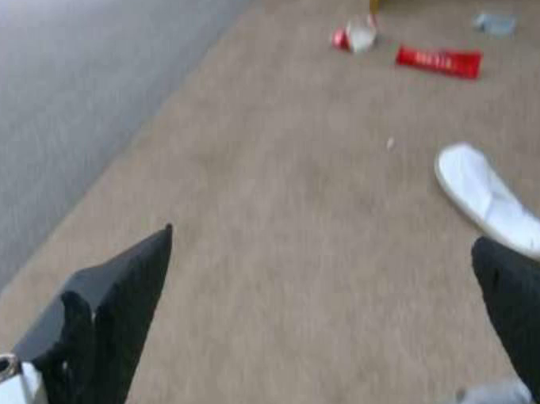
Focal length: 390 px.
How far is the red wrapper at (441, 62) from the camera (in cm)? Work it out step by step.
Actual size ≈ 21.5 cm
Endpoints: (395, 59), (478, 65)
Size in pixels = √((478 - 395)² + (65 - 59)²) = 83 px
Depth = focal length · actual size / size in pixels = 390 · 21.5 / 83 = 101.0 cm
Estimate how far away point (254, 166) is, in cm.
85.0
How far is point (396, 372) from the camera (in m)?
0.502
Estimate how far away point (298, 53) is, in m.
1.245
